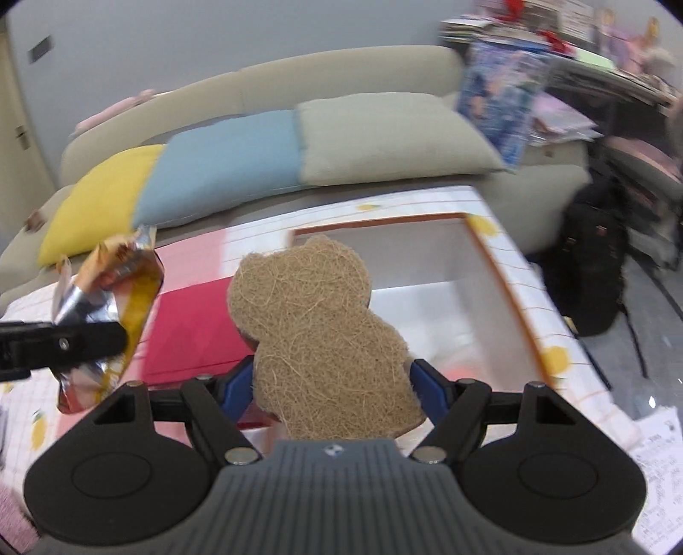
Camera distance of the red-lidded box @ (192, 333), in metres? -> about 0.268 metres
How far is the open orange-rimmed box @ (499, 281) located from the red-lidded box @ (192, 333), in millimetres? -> about 293 millimetres
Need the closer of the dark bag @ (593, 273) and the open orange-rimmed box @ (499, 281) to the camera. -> the open orange-rimmed box
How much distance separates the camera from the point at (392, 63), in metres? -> about 1.053 metres
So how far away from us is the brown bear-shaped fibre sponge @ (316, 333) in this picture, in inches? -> about 5.2 inches
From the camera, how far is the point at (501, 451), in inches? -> about 2.1 inches
